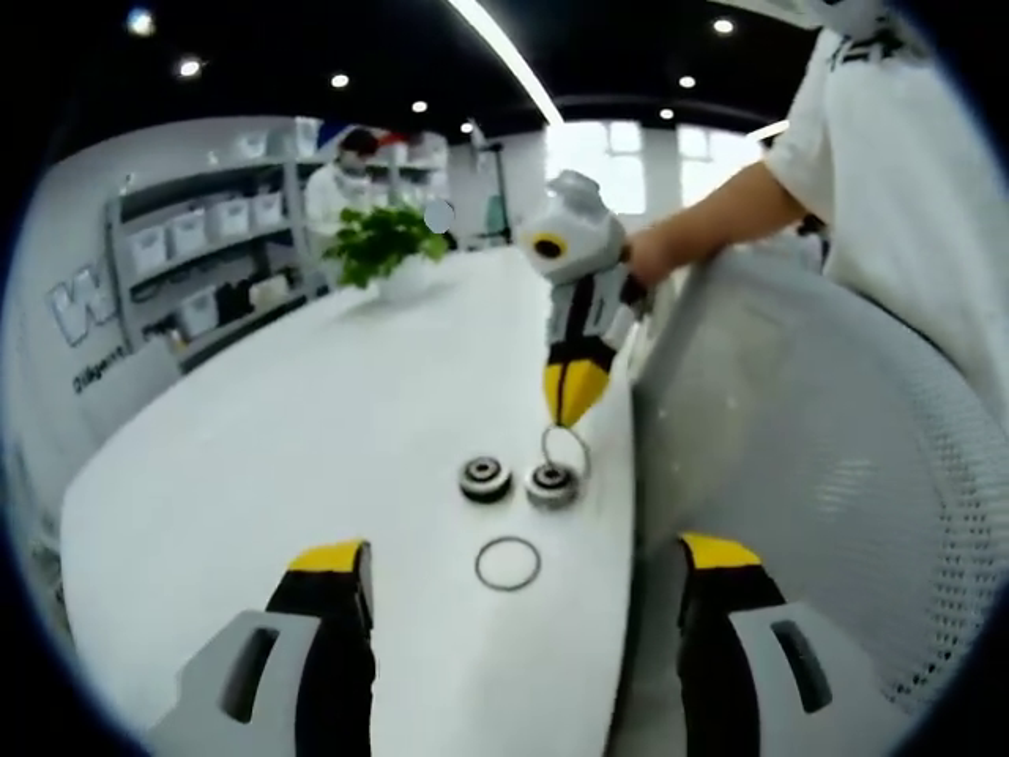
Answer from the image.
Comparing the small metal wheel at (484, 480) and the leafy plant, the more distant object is the leafy plant.
